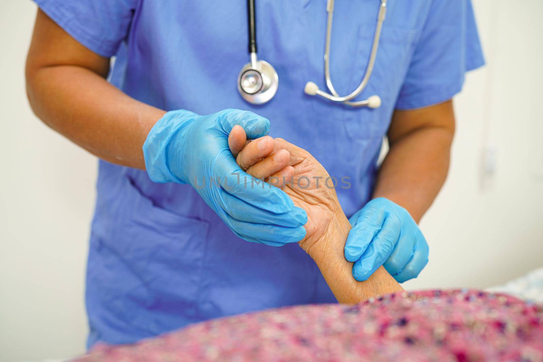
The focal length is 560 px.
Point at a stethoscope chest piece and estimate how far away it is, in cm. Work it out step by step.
Pixel: (258, 82)
Opposite edges: (255, 55), (256, 103)
Span in pixels = sqrt((256 - 255)^2 + (103 - 55)^2) = 48 px
True span ≈ 5.8 cm
Depth = focal length * true span / span in pixels = 560 * 5.8 / 48 = 67.7 cm
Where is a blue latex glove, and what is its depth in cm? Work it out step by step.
Pixel: (217, 163)
Opposite edges: (161, 119), (300, 239)
Span in pixels = sqrt((300 - 161)^2 + (239 - 119)^2) = 184 px
True span ≈ 19.8 cm
Depth = focal length * true span / span in pixels = 560 * 19.8 / 184 = 60.3 cm
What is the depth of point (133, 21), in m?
0.69
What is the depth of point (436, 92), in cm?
80.3
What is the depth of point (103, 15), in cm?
66.7
